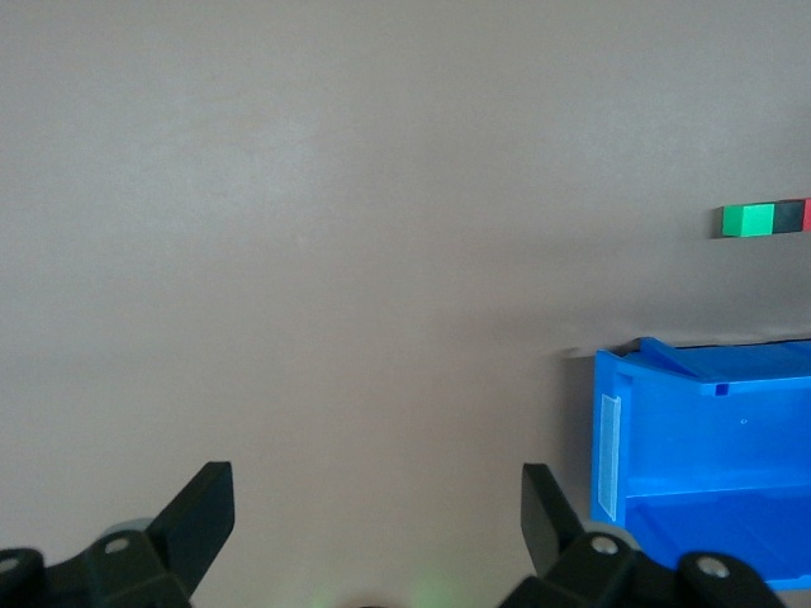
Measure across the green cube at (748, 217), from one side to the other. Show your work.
Actual span ≈ 3.6 cm
Edge pixels: (748, 204), (748, 236)
Apparent span = 236 − 204 = 32 px
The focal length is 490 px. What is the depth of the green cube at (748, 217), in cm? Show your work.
Depth = focal length × actual span / apparent span = 490 × 3.6 / 32 = 55.1 cm
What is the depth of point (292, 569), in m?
0.670
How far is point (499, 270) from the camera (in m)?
0.587
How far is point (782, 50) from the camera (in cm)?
53.8
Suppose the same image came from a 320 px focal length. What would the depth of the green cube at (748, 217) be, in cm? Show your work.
Depth = focal length × actual span / apparent span = 320 × 3.6 / 32 = 36.0 cm
